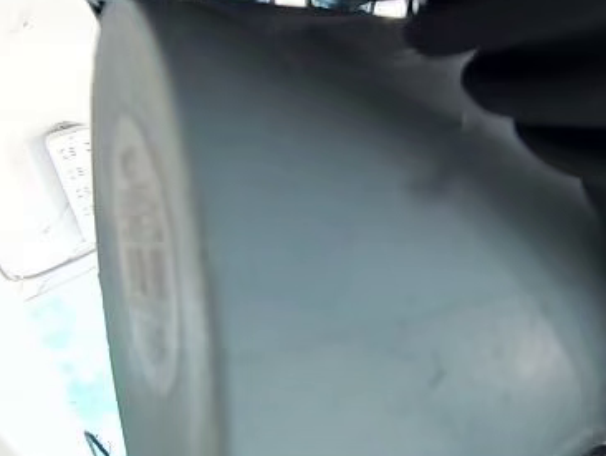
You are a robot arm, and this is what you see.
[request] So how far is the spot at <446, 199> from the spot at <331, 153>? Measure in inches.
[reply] 0.7 in
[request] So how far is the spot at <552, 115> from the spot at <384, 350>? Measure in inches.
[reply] 1.4 in
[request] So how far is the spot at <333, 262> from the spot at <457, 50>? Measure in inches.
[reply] 1.2 in
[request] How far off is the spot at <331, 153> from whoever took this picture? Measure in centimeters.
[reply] 6.6 cm
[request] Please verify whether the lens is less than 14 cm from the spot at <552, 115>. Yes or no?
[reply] yes
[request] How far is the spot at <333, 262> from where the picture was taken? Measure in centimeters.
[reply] 6.5 cm
